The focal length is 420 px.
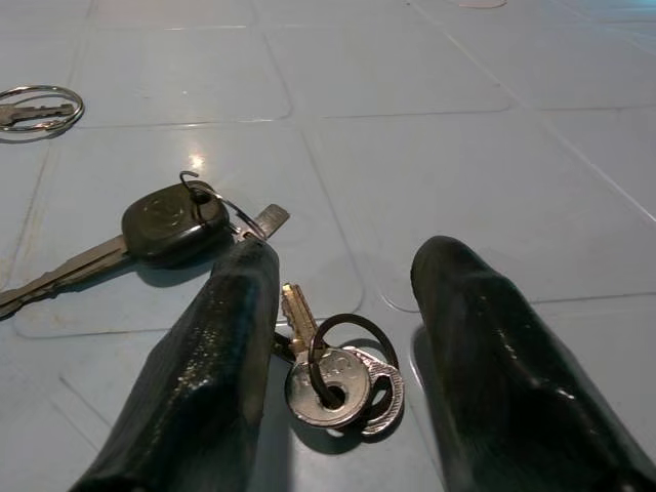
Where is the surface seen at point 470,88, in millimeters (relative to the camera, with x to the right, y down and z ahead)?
(74, -81, 214)

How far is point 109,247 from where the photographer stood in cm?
13.0

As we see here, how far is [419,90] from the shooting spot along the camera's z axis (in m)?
0.21

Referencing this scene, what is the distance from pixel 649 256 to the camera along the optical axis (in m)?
0.14

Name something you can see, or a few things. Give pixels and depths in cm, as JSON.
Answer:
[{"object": "black-headed key", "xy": [169, 220], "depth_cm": 12.9}]

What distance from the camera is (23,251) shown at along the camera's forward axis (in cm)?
13.4

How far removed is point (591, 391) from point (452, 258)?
36 mm

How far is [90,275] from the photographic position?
125 millimetres

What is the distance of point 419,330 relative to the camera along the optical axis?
0.371 ft

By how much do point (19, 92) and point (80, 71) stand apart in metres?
0.03

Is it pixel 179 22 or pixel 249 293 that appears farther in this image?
pixel 179 22

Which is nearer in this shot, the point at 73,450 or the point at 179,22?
the point at 73,450

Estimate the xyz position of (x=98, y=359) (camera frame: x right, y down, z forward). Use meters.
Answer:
(-0.060, 0.030, 0.108)

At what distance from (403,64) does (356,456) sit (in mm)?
207

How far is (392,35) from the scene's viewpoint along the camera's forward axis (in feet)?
0.85

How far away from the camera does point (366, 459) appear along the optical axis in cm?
9.1
